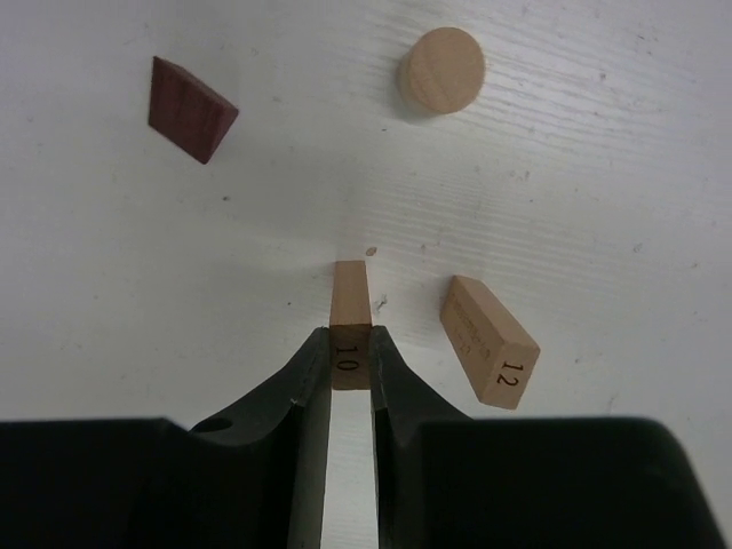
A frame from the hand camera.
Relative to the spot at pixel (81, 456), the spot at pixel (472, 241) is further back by 18.1 cm.
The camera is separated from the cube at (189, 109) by 17.3 cm.
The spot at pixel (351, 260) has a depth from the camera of 21.4 cm.
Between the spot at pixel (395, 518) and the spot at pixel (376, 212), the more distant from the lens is the spot at pixel (376, 212).
